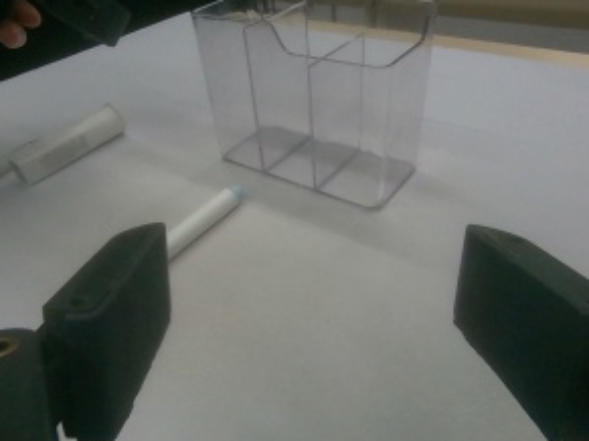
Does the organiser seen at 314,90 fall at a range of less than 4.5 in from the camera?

No.

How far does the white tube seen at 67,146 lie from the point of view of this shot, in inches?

12.7 in.

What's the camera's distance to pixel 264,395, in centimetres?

17.8 cm.

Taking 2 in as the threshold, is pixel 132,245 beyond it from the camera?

Yes.

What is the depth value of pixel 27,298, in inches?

8.9 in.

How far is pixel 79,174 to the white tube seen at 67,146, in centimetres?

2.6 cm.

